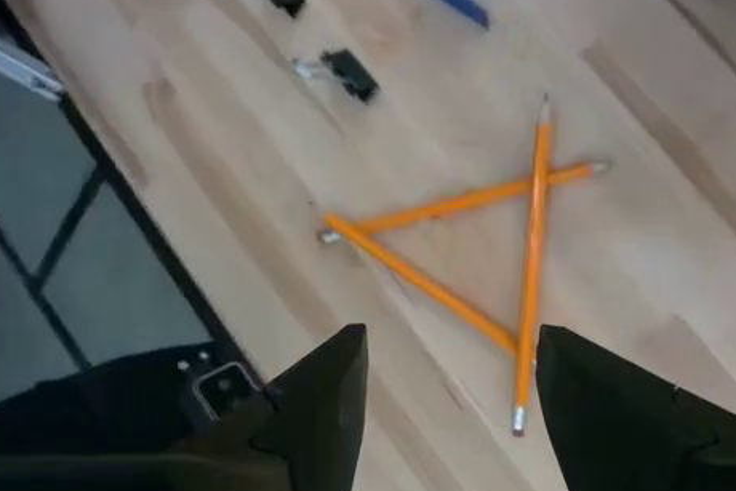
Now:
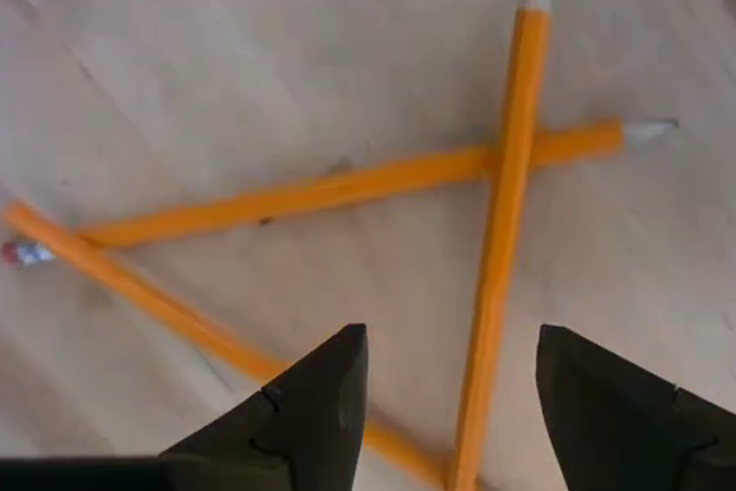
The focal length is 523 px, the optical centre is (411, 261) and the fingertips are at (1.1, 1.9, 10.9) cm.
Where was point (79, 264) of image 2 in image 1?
[353, 239]
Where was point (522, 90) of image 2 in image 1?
[539, 155]
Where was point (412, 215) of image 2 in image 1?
[499, 212]
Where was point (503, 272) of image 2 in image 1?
[536, 236]
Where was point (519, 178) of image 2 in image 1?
[541, 191]
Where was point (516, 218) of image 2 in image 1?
[541, 210]
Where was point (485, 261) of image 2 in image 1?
[529, 231]
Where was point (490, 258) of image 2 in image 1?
[530, 229]
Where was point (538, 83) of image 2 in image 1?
[546, 152]
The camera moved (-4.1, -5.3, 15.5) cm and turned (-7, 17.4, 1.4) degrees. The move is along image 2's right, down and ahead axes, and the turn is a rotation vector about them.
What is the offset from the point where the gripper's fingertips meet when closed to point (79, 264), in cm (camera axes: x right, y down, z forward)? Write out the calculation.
Match in image 1: (353, 239)
Lens distortion: small
Without the rotation = (353, 239) rotated by (7, -17.4, -1.4) degrees = (177, 173)
Shift in x = 177 − 79 = 98 px
Pixels from centre = 177 − 411 = -234 px
Depth = (focal length × move right − pixels from centre × move ahead) ÷ shift = (523 × (-4.1) − (-234) × 15.5) ÷ 98 = (-2144.3 − (-3627)) ÷ 98 = 1482.7 ÷ 98 = 15.1 cm
Right of the camera ≈ -9.7 cm
Down from the camera ≈ 0.1 cm
From the fingertips = (right, down, depth) − fingertips = (-9.7, 0.1, 15.1) − (1.1, 1.9, 10.9) = (-10.8, -1.8, 4.2) cm
Would closing now pinch that exact spot? no
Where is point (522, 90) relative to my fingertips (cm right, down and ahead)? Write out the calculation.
Match in image 1: (539, 155)
Lens distortion: small
Without the rotation = (539, 155) rotated by (7, -17.4, -1.4) degrees = (376, 89)
Shift in x = 376 − 522 = -146 px
Pixels from centre = 376 − 411 = -35 px
Depth = (focal length × move right − pixels from centre × move ahead) ÷ shift = (523 × (-4.1) − (-35) × 15.5) ÷ (-146) = (-2144.3 − (-542.5)) ÷ (-146) = -1601.8 ÷ (-146) = 11.0 cm
Right of the camera = (x − centre x) × depth ÷ focal length = (522 − 411) × 11.0 ÷ 523 = 2.3 cm
Down from the camera = (y − centre y) × depth ÷ focal length = (90 − 261) × 11.0 ÷ 523 = -3.6 cm
From the fingertips = (right, down, depth) − fingertips = (2.3, -3.6, 11.0) − (1.1, 1.9, 10.9) = (1.2, -5.5, 0.1) cm
Would closing now pinch that exact spot? no
